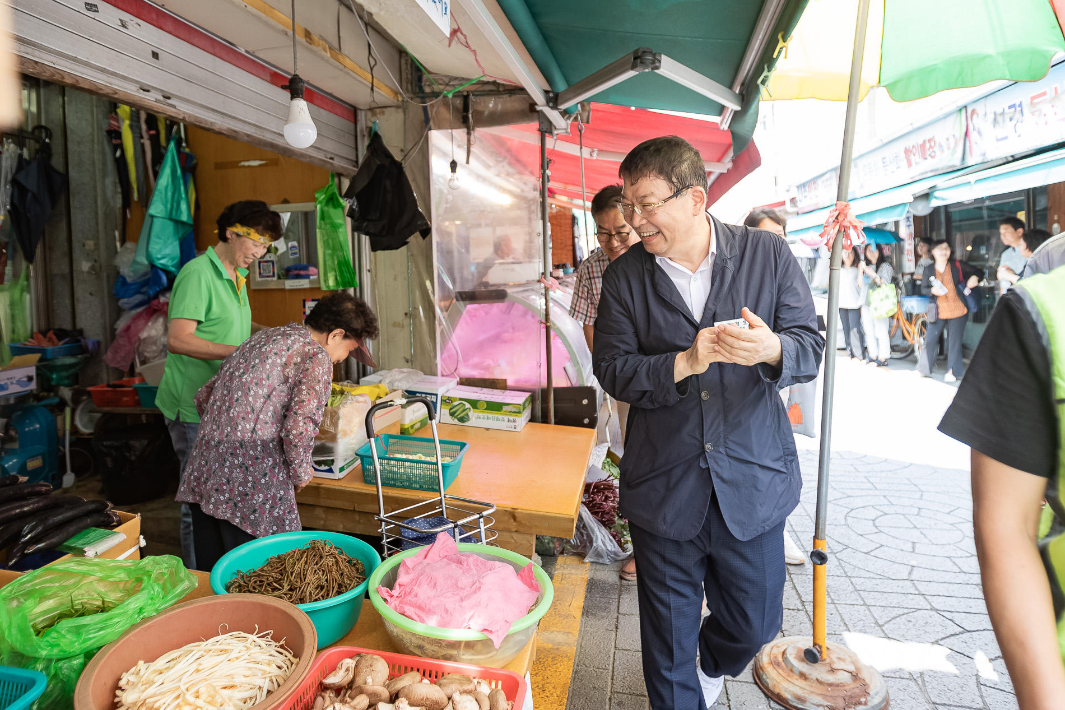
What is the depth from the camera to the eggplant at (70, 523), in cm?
205.5
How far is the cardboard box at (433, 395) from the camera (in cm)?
417.6
